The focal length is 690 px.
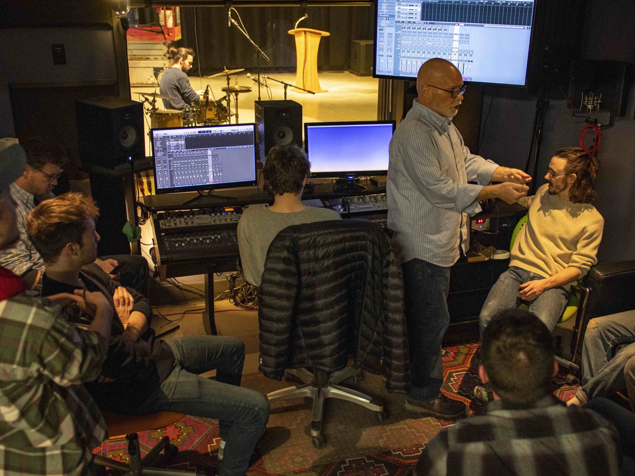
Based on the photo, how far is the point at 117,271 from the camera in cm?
337

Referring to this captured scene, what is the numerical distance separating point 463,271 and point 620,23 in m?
1.76

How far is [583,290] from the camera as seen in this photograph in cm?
326

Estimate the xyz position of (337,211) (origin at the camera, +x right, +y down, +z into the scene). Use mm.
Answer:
(105, -139, 3676)

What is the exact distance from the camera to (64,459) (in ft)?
5.72

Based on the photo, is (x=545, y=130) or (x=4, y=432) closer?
(x=4, y=432)

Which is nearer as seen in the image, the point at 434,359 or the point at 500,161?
the point at 434,359

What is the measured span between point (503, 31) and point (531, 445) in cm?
320

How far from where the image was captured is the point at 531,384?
1466 millimetres

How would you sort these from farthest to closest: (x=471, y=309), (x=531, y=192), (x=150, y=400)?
(x=531, y=192) > (x=471, y=309) > (x=150, y=400)

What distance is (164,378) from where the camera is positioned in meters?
2.40

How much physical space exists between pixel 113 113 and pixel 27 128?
2.92 feet

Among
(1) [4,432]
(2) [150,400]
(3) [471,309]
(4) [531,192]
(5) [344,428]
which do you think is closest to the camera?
(1) [4,432]

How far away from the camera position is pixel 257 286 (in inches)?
115

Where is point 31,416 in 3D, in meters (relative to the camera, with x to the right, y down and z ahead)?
(-0.68, 0.42, 1.65)

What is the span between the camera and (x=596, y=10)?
14.0 feet

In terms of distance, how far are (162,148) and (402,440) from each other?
201 cm

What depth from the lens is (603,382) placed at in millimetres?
3023

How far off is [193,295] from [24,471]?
281 centimetres

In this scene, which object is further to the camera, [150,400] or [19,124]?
[19,124]

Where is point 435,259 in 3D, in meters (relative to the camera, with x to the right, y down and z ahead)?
(0.51, 0.10, 3.00)

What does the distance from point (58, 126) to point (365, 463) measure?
2.91 meters

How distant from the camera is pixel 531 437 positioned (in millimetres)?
1406
